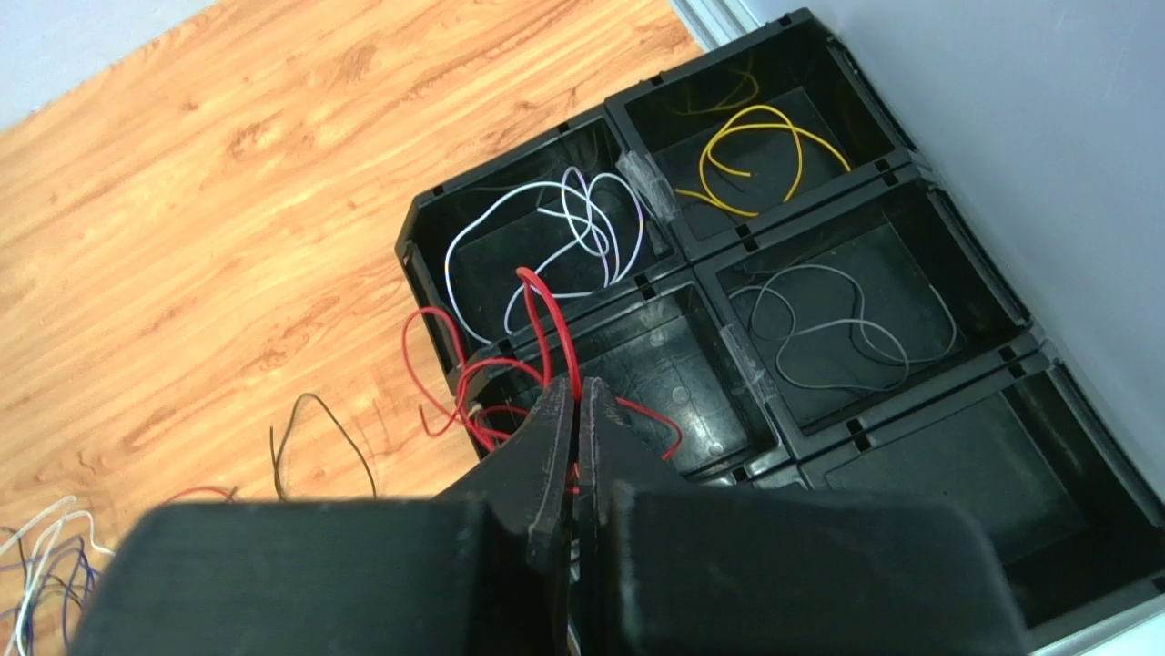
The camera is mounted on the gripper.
<question>Tell me how wide the black compartment tray @ (887, 235) is. Tell me briefly.</question>
<answer>Something like 4.6 inches.</answer>
<question>Report the depth value at the black organizer tray @ (798, 65). Tell me briefly.</question>
<answer>Roughly 16.1 inches.</answer>
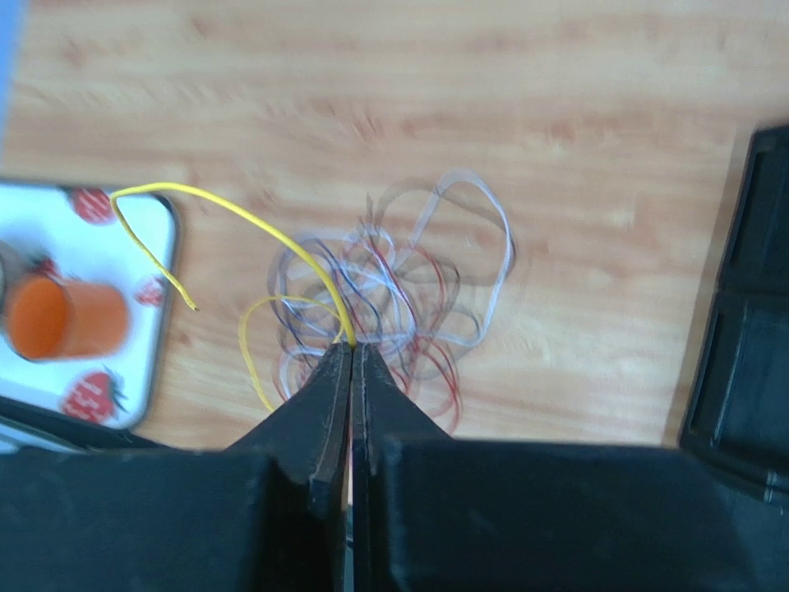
<question>Tell me how wide the orange cup @ (73, 331) is. Tell me briefly.</question>
<answer>Something like 3.0 inches.</answer>
<question>Report the depth value at the white strawberry tray @ (51, 220). Tell me briefly.</question>
<answer>Roughly 25.3 inches.</answer>
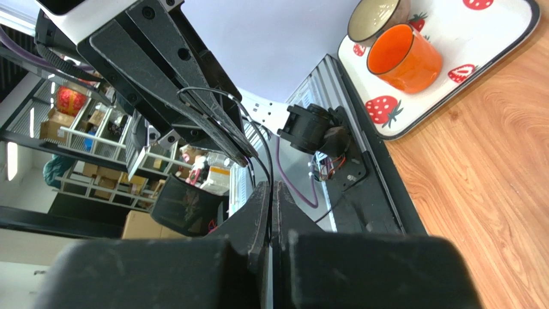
<question>Report the depth value at the orange cup @ (405, 59). Tell me briefly.</question>
<answer>Roughly 16.0 inches.</answer>
